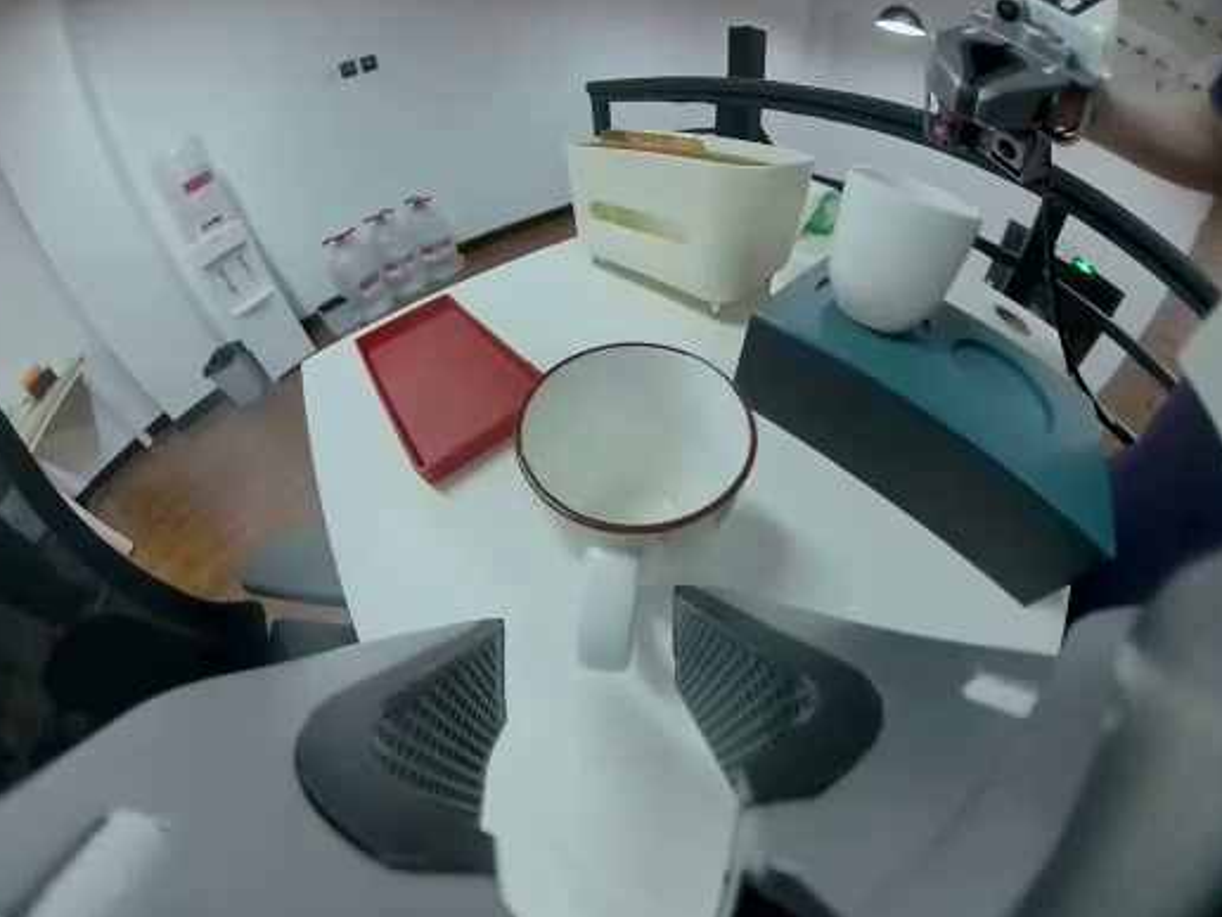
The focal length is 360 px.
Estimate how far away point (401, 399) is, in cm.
26.5
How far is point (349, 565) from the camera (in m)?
0.179
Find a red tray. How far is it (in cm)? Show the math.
Location: (444, 382)
Edge pixels: (389, 416), (513, 351)
Apparent span = √((513 − 389)² + (416 − 351)²) = 140 px
True span ≈ 11.0 cm
Depth = focal length × true span / apparent span = 360 × 11.0 / 140 = 28.3 cm
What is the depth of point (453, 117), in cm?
167.2
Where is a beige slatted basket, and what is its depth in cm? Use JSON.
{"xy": [685, 219], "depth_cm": 25.1}
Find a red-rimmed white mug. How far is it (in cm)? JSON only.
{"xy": [638, 449], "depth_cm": 15.8}
